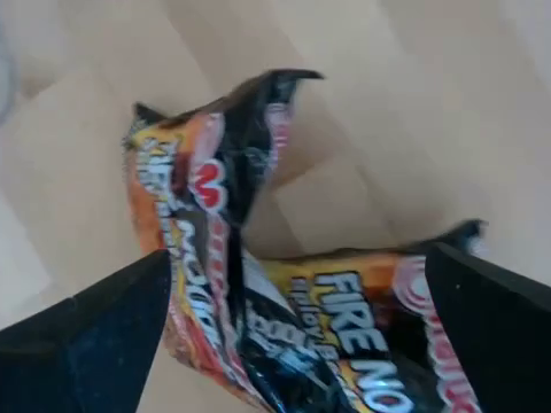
which nearer the spot at pixel <51, 316> or the spot at pixel <310, 364>	The spot at pixel <51, 316>.
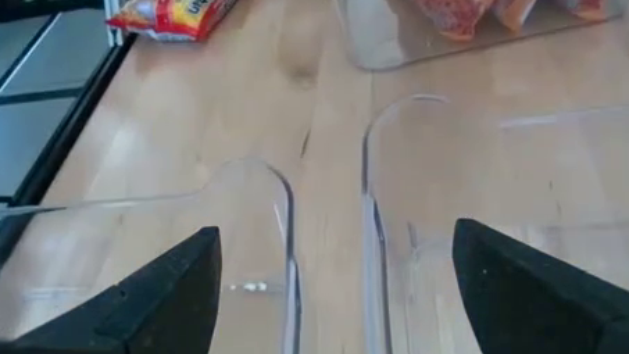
which nearer the spot at pixel <345, 75> or the spot at pixel <561, 199>	The spot at pixel <561, 199>.
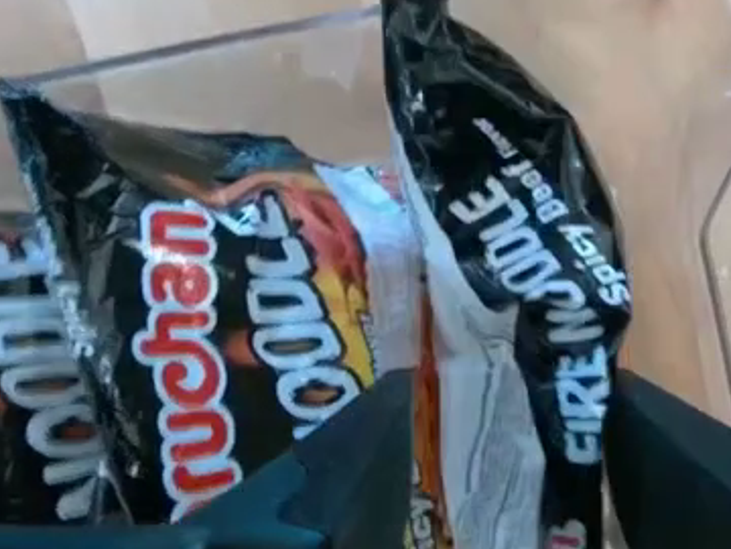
which nearer the spot at pixel <717, 373> or the spot at pixel <392, 41>	The spot at pixel <392, 41>.
